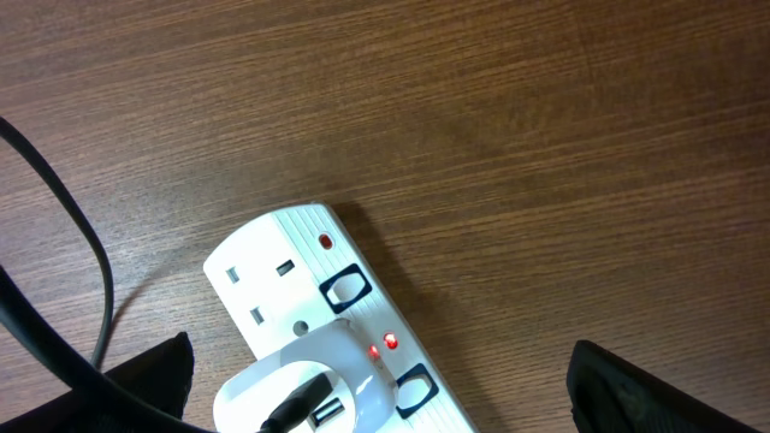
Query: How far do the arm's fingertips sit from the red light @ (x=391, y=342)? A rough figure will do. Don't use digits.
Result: Eighty-four millimetres.
